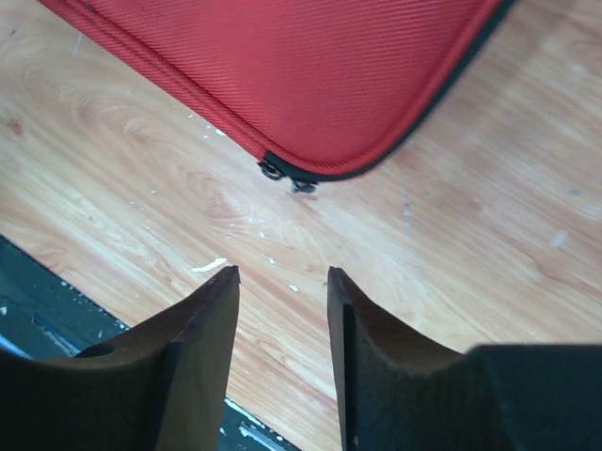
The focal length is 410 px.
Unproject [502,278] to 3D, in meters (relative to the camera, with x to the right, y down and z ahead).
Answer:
(0.129, 0.034, 0.258)

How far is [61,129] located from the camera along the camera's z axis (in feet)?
1.074

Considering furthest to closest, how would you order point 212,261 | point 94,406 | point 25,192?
point 25,192 > point 212,261 > point 94,406

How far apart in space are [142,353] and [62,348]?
16.21 inches

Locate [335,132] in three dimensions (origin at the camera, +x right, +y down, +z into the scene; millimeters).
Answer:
(14, -38, 166)

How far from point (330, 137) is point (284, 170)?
27 mm

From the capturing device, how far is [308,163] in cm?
17.6

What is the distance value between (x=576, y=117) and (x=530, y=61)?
0.040 meters

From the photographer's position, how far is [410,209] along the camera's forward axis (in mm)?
263

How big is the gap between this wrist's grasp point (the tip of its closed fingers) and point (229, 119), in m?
0.078

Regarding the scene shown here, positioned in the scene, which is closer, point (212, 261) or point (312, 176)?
point (312, 176)

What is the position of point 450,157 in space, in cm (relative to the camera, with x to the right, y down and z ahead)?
(9.1, -4.1, 24.5)

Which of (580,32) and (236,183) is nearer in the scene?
(580,32)

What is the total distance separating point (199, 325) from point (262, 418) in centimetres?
30.6

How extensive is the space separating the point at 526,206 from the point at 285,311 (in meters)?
0.182

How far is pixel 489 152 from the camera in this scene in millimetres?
238

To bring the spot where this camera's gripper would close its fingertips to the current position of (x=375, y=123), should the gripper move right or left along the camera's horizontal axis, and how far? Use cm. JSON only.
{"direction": "right", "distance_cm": 3.7}

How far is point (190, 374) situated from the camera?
3.26 inches

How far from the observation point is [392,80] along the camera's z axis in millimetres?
153

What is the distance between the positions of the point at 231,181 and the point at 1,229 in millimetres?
260

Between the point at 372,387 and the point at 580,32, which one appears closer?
the point at 372,387

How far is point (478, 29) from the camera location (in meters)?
0.141

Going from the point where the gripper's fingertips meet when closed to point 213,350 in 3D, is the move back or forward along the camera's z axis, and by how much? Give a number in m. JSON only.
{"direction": "back", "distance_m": 0.045}

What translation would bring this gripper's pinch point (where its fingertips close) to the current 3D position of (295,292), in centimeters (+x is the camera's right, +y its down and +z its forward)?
(0.3, 3.2, 15.9)

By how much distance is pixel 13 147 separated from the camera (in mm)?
349

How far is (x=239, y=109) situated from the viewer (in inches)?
6.97

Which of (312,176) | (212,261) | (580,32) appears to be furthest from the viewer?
(212,261)
